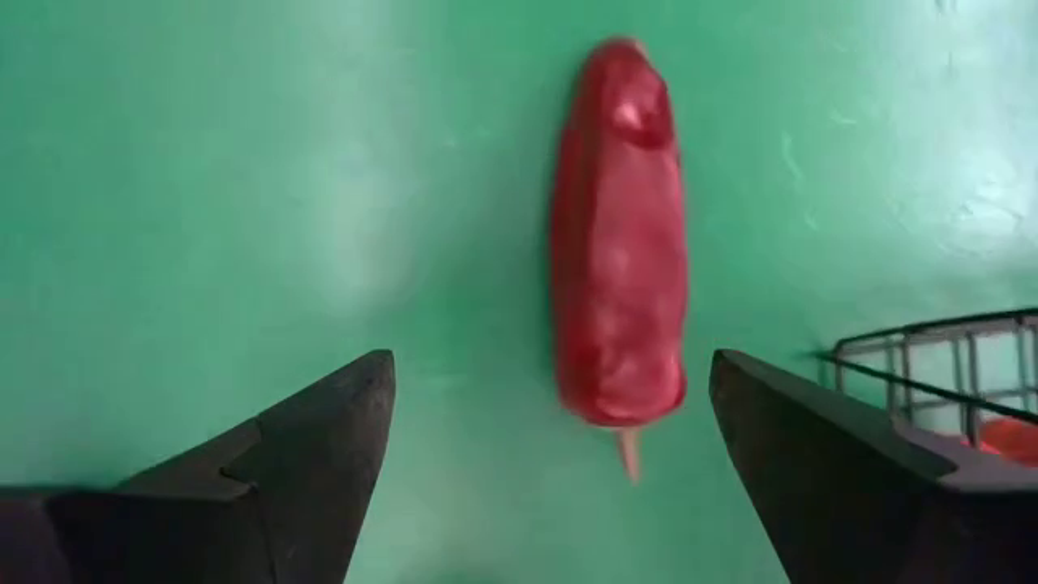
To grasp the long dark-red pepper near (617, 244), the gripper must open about 4.2 centimeters.
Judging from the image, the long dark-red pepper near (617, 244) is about 14.1 centimeters long.
